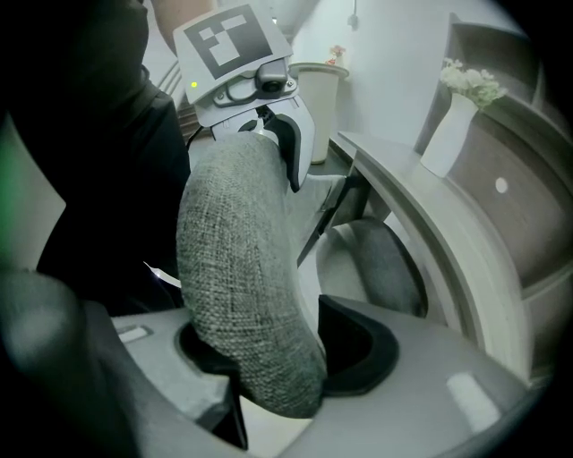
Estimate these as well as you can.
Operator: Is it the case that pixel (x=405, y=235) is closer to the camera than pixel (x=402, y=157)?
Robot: no
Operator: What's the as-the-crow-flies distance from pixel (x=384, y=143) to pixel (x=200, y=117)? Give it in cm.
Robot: 52.2 centimeters
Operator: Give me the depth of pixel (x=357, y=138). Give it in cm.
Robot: 35.2 centimeters
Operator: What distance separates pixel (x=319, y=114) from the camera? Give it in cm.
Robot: 81.2 centimeters
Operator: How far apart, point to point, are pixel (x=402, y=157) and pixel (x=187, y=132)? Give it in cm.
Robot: 296.7 centimeters
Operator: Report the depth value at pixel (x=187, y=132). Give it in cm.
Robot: 175.8 centimeters
